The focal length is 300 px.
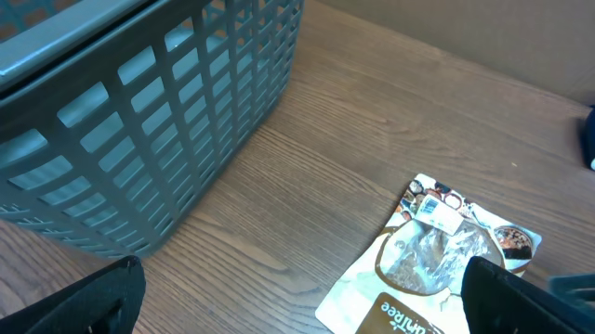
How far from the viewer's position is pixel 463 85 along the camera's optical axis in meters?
0.55

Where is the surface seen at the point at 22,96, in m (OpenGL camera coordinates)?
(-0.117, 0.031, -0.126)

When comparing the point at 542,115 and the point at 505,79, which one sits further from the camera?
the point at 505,79

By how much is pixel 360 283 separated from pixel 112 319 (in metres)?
0.29

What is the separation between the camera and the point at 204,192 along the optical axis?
0.37m

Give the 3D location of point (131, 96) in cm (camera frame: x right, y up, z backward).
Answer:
(-10.2, 4.4, -18.3)

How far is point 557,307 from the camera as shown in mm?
64

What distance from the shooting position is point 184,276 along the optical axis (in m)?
0.33

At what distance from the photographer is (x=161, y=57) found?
18.8 cm

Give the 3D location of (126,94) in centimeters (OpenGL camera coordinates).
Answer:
(-10.3, 4.4, -17.9)

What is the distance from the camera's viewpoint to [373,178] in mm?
423

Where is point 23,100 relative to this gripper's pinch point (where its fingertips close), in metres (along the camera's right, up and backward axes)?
(-0.117, 0.063, -0.033)

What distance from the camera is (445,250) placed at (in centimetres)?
33.8

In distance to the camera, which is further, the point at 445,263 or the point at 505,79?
the point at 505,79

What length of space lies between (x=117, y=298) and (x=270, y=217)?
0.30 meters

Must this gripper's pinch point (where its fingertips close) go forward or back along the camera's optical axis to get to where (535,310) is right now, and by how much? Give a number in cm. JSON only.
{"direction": "back", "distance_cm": 3.1}

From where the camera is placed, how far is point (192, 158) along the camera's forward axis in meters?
0.29

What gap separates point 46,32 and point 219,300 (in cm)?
28.0

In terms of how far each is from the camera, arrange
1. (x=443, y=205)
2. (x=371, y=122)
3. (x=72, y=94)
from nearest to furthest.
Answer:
1. (x=72, y=94)
2. (x=443, y=205)
3. (x=371, y=122)

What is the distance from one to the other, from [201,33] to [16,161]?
132mm

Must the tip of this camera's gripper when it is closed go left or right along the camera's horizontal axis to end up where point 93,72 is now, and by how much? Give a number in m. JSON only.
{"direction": "left", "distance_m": 0.103}

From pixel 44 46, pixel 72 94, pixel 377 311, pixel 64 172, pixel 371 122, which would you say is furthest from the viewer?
pixel 371 122

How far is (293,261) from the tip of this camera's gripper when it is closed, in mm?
266

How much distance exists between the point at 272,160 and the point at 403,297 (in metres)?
0.23

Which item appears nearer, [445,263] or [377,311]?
[377,311]

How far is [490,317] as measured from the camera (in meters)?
0.08

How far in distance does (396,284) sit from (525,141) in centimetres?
35.3
